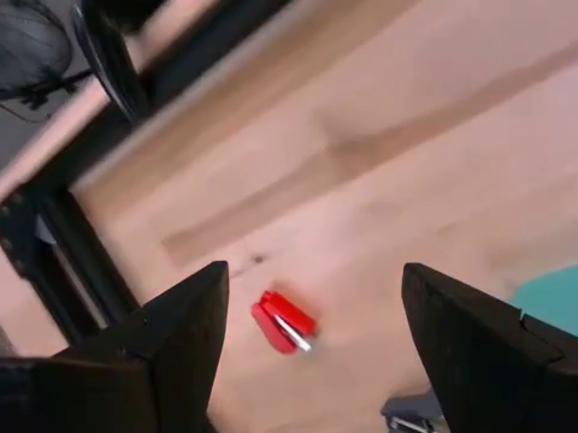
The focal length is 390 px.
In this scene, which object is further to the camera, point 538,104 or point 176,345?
point 538,104

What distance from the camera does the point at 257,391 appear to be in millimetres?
280

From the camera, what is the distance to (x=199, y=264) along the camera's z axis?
268mm

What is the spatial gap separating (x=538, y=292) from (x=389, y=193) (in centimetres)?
8.9

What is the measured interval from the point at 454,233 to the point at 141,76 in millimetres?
193

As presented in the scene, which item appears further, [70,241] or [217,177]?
[70,241]

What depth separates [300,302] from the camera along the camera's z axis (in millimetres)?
247

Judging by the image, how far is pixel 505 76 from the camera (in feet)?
0.581

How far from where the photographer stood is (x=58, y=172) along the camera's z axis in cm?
27.5

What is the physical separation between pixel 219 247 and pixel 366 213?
0.100 m

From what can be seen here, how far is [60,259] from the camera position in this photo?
308mm

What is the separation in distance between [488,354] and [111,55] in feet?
0.725

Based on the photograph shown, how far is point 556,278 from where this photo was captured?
0.191 m

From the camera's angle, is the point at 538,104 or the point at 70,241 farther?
the point at 70,241

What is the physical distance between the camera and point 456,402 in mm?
81

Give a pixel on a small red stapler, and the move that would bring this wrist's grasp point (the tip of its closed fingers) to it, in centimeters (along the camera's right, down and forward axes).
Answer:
[283, 322], offset (-1.1, 4.6, 13.1)

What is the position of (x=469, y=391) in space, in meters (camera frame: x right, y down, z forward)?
(0.035, 0.034, 0.076)

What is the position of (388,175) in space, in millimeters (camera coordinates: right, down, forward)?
(52, -22, 207)
